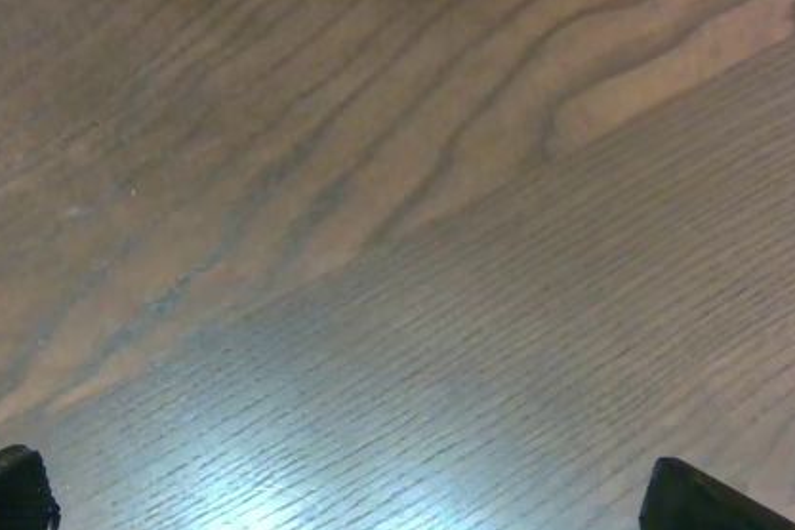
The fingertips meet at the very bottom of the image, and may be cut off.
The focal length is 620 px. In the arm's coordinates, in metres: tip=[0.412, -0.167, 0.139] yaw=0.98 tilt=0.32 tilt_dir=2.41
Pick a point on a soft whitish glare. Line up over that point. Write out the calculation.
Soft whitish glare: pixel (344, 508)
Spot straight below the gripper: (321, 325)
Gap right in the picture ≈ 0.009 m
Gap up in the picture ≈ -0.078 m
Picture right, in the arm's axes = (cos(yaw), sin(yaw)) = (cos(0.98), sin(0.98)) = (0.557, 0.830)
Picture up, in the arm's axes = (-sin(yaw), cos(yaw)) = (-0.830, 0.557)
Move = gap right × picture right + gap up × picture up = 0.009 × (0.557, 0.830) + (-0.078) × (-0.830, 0.557) = (0.070, -0.036) m
Goal = tip + move = (0.412, -0.167) + (0.070, -0.036) = (0.482, -0.203) m
Length of the move = √(0.070² + (-0.036)²) = 0.079 m
Lined up before moving (within 0.02 m)? 0.079 ≥ 0.02, so no
